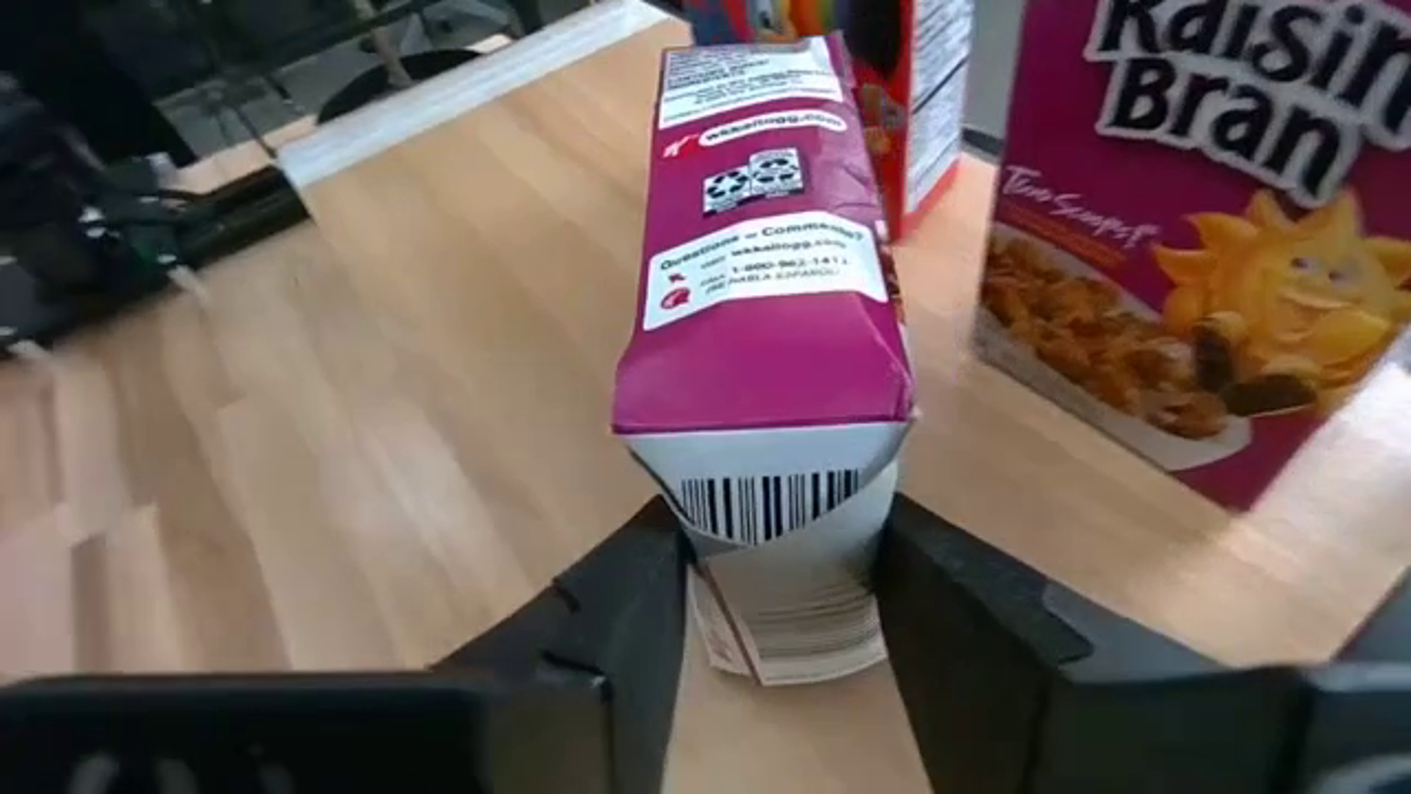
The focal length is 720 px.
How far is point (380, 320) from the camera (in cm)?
23.9
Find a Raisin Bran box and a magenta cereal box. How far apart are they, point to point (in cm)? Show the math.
Raisin Bran box: at (1198, 298), depth ~ 12.9 cm
Magenta cereal box: at (761, 400), depth ~ 7.8 cm
Difference in the image plane ~ 8.5 cm
Depth difference = 12.9 - 7.8 = 5.1 cm
Straight-line distance = sqrt(difference in the image plane**2 + depth difference**2) = sqrt(8.5**2 + 5.1**2) = 9.9 cm
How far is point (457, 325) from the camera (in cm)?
23.1
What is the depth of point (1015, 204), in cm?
15.2
